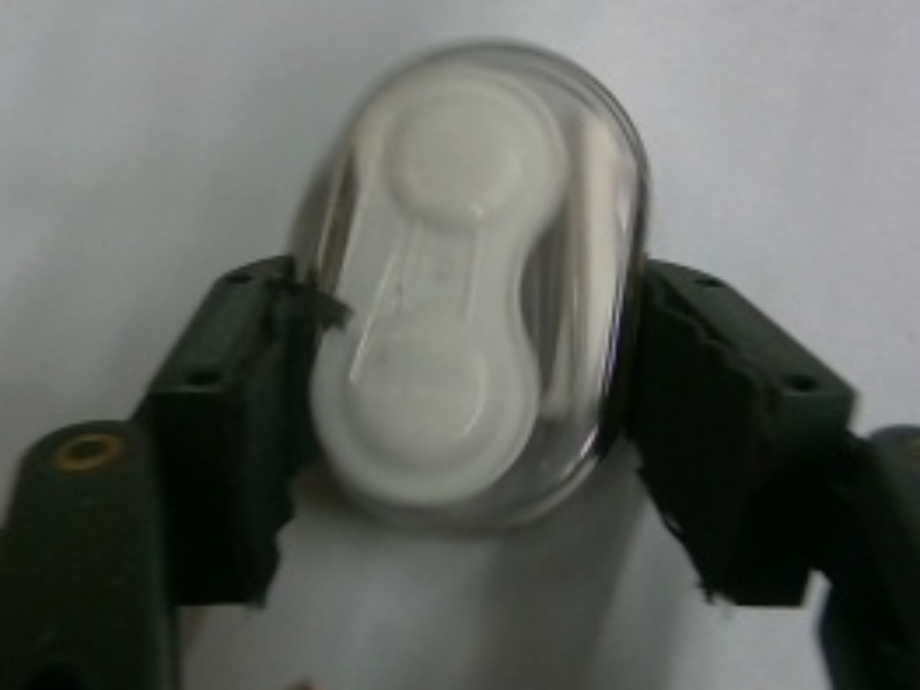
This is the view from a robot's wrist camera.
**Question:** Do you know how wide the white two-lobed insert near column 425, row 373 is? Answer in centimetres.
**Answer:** 2.0 centimeters

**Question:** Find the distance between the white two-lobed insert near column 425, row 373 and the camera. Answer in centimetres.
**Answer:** 8.3 centimeters

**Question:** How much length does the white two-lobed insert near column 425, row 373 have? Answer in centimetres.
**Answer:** 5.0 centimeters

